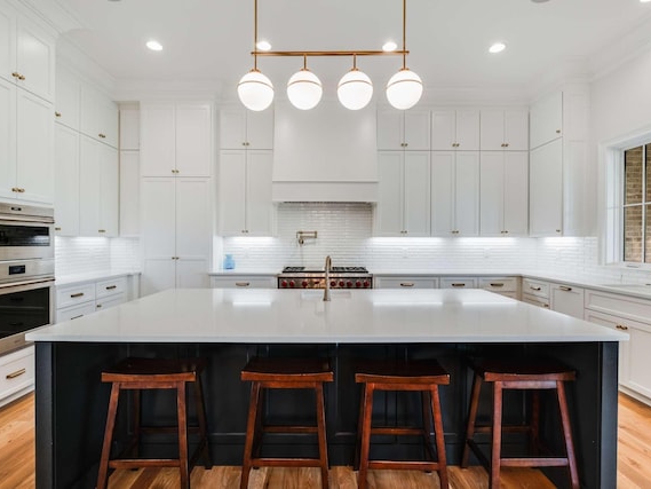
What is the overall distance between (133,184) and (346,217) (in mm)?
2660

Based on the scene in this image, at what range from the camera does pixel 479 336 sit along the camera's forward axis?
143 cm

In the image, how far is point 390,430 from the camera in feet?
5.78

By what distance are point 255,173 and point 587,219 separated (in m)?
3.77

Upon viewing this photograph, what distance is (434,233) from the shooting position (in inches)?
172

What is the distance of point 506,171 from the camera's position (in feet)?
14.1

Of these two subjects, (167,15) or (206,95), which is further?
(206,95)

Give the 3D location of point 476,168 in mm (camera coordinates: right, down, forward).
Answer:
(1886, -941, 4332)

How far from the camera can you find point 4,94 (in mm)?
2635

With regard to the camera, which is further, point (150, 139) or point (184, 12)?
point (150, 139)

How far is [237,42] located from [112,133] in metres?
2.01

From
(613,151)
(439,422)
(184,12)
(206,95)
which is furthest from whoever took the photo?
(206,95)

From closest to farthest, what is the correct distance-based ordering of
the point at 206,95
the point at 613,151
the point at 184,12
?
the point at 184,12
the point at 613,151
the point at 206,95

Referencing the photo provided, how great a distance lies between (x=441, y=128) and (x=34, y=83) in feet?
13.2

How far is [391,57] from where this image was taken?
3.56 m

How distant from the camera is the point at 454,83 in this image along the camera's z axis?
4.09 metres

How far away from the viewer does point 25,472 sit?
1.99 meters

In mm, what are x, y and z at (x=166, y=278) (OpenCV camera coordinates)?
(-1886, 407, 4263)

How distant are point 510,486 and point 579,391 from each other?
63cm

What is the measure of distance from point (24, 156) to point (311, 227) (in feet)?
9.46

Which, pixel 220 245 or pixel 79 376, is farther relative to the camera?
pixel 220 245

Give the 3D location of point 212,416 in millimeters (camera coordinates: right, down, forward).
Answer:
(-616, 937, 1949)

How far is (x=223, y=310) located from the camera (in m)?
1.92
